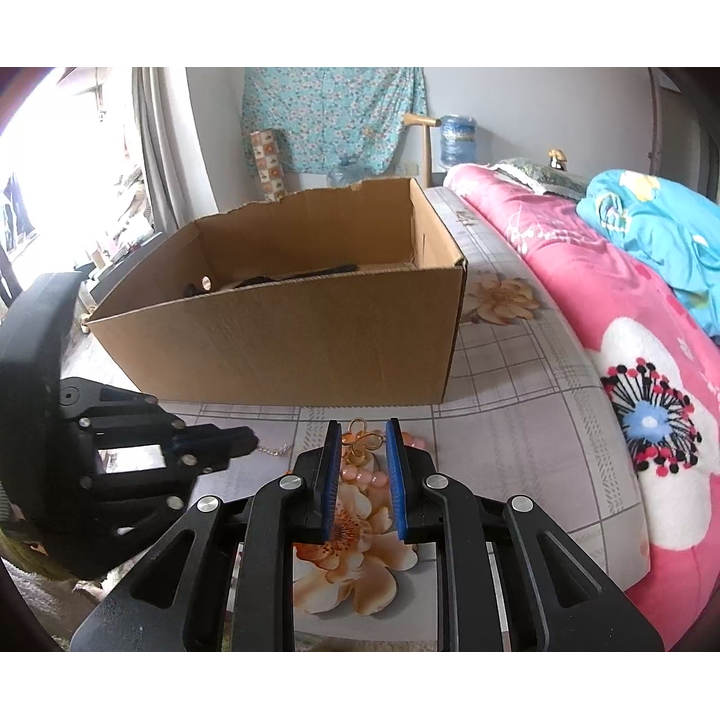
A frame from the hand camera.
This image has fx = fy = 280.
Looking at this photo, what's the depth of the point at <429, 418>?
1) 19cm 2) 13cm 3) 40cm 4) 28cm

1

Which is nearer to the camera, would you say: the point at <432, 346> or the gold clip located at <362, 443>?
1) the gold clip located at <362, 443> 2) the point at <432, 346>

2

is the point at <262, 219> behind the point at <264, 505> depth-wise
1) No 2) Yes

2

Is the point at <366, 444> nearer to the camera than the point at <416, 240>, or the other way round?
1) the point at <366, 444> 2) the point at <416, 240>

1

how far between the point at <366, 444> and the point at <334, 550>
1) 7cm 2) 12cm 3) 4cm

1

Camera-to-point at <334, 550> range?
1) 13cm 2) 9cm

1

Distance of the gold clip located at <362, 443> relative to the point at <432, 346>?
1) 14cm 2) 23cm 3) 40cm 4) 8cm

4

